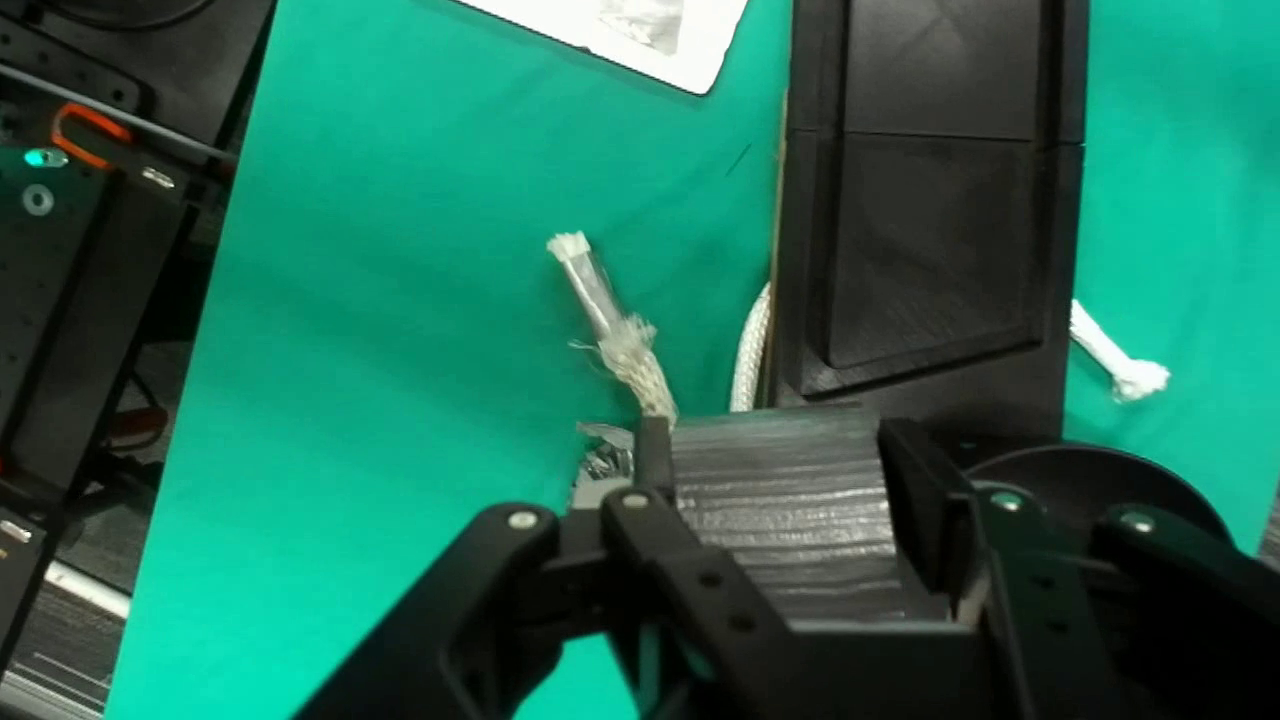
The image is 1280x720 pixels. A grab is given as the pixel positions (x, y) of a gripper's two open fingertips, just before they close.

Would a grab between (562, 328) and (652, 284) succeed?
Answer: Yes

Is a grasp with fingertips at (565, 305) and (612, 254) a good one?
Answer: Yes

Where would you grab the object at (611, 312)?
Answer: [[563, 366], [652, 274]]

